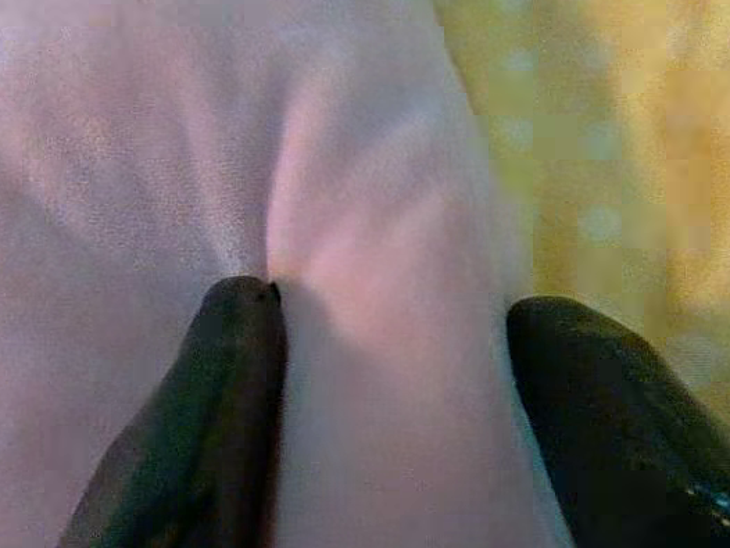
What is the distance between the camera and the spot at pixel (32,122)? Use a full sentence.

The z-distance from the camera to the spot at pixel (32,122) is 9.8 centimetres.

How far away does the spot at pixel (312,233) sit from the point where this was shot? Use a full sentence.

The distance between the lens and the spot at pixel (312,233) is 9.8 centimetres.

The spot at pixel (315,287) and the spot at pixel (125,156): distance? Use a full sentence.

The segment joining the spot at pixel (315,287) and the spot at pixel (125,156) has a length of 4.3 centimetres.

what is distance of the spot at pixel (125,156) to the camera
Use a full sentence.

Looking through the camera, the spot at pixel (125,156) is about 10.1 centimetres away.

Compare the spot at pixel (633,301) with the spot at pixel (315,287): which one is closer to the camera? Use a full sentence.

The nearer to the camera, of the spot at pixel (633,301) and the spot at pixel (315,287), is the spot at pixel (315,287).

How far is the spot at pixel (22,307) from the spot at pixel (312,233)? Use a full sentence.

Taking depth into account, the spot at pixel (22,307) and the spot at pixel (312,233) are 5.1 centimetres apart.

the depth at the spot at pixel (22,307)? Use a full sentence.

The distance from the camera to the spot at pixel (22,307) is 9.4 centimetres.

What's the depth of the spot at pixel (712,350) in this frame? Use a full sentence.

The z-distance from the camera to the spot at pixel (712,350) is 10.9 centimetres.

